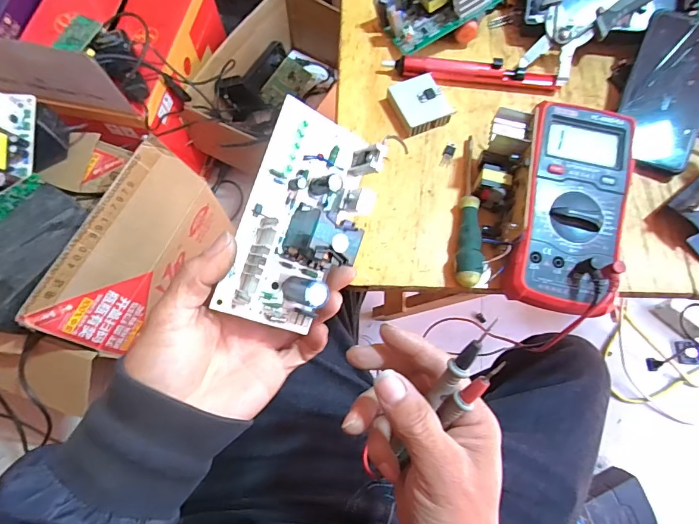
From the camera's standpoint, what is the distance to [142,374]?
231 mm

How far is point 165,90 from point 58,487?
757 millimetres

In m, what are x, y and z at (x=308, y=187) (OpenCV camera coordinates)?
(-0.028, -0.051, 0.284)

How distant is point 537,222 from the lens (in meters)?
0.334

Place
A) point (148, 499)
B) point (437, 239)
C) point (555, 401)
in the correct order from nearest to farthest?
point (148, 499), point (437, 239), point (555, 401)

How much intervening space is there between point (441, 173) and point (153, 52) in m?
0.657

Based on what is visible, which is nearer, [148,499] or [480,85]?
[148,499]

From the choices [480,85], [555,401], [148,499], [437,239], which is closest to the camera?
[148,499]

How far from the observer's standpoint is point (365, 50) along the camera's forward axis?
451 millimetres

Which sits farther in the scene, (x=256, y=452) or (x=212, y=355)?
(x=256, y=452)

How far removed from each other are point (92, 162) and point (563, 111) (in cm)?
69.2

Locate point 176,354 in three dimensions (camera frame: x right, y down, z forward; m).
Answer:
(-0.100, 0.055, 0.240)

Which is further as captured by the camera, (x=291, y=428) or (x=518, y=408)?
(x=518, y=408)

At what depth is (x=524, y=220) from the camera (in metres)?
0.316

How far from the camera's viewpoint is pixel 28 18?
83.6cm

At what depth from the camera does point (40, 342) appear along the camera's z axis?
2.015 ft

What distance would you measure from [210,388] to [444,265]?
0.217m

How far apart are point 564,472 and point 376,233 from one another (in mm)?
335

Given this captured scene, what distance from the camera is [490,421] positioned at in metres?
0.252

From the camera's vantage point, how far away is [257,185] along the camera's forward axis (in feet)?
0.880

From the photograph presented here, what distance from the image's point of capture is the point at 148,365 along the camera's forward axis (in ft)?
0.766

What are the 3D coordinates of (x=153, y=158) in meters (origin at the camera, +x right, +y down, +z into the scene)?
(-0.287, -0.151, 0.620)

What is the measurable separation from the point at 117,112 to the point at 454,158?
629 millimetres
